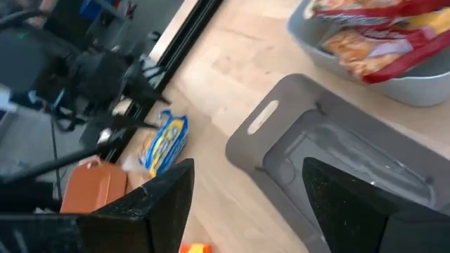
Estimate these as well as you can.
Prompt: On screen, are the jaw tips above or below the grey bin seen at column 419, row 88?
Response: below

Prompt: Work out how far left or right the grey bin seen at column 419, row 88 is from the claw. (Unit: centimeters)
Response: right by 17.4 cm

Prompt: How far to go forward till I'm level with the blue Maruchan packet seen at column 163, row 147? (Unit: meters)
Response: 0.313 m

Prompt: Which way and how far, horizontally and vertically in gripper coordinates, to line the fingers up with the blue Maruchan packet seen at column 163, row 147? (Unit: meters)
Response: left by 0.135 m; down by 0.139 m

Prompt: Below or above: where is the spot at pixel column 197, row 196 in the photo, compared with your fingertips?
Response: below

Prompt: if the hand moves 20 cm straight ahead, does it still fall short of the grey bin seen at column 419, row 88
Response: no

